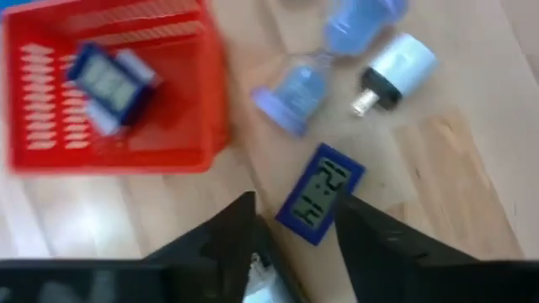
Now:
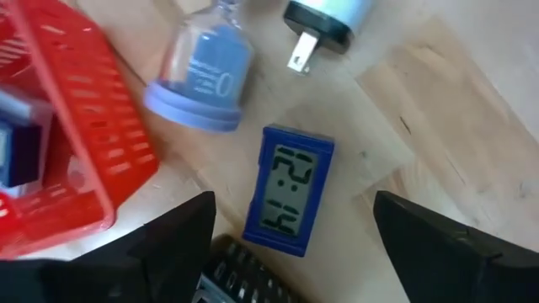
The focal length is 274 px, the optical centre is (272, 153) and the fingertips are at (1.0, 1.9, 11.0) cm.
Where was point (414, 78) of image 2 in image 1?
[432, 143]
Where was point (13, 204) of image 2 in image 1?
[99, 140]
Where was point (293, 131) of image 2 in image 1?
[339, 152]
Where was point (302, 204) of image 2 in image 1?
[328, 206]
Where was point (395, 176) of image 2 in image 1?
[400, 208]
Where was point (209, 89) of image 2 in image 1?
[300, 105]
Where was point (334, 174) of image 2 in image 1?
[356, 193]
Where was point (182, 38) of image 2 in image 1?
[291, 66]
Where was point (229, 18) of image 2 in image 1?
[324, 63]
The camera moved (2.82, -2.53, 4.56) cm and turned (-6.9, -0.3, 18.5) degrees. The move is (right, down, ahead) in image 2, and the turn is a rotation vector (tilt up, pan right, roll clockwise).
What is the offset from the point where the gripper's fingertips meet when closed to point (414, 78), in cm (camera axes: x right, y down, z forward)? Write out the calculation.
Same point in image 1: (432, 143)
Lens distortion: small
Without the rotation = (432, 143) rotated by (6.9, 0.3, -18.5) degrees = (421, 58)
Disparity in y = 58 - 78 = -20 px
Pixels from centre = 58 - 153 = -95 px
Depth = (focal length × move down - pixels from centre × move ahead) / disparity = (274 × (-2.53) - (-95) × 4.56) / (-20) = (-693.22 - (-433.2)) / (-20) = -260.02 / (-20) = 13.0 cm
Right of the camera ≈ 6.9 cm
Down from the camera ≈ -3.6 cm
From the fingertips = (right, down, depth) - fingertips = (6.9, -3.6, 13.0) - (1.0, 1.9, 11.0) = (5.9, -5.5, 2.0) cm
Between the fingers? no
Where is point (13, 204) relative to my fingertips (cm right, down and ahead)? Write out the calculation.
Same point in image 1: (99, 140)
Lens distortion: small
Without the rotation = (99, 140) rotated by (6.9, 0.3, -18.5) degrees = (100, 163)
Disparity in x = 100 - 13 = 87 px
Pixels from centre = 100 - 272 = -172 px
Depth = (focal length × move right - pixels from centre × move ahead) / disparity = (274 × 2.82 - (-172) × 4.56) / 87 = (772.68 - (-784.32)) / 87 = 1557 / 87 = 17.9 cm
Right of the camera ≈ -17.1 cm
Down from the camera ≈ 3.4 cm
From the fingertips = (right, down, depth) - fingertips = (-17.1, 3.4, 17.9) - (1.0, 1.9, 11.0) = (-18.1, 1.5, 6.9) cm
Between the fingers? no
